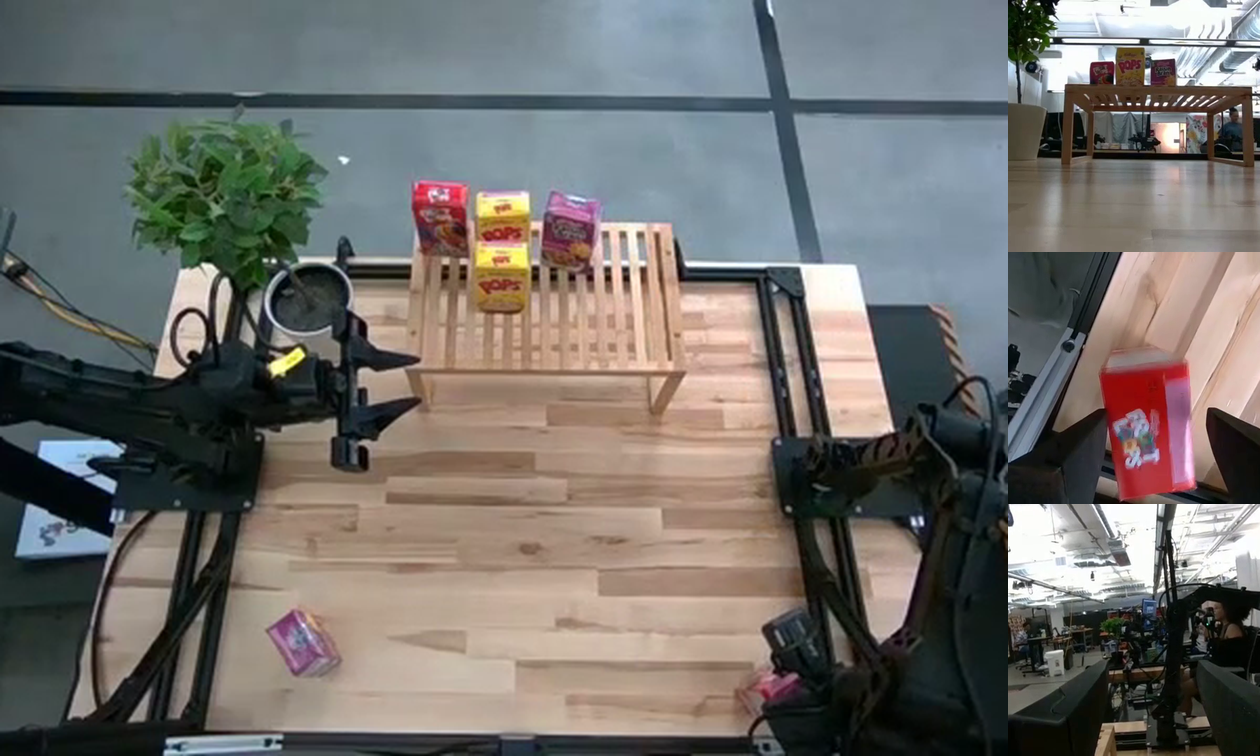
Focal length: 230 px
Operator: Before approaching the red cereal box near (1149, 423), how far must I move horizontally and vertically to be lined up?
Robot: left 0.5 cm / down 0.4 cm
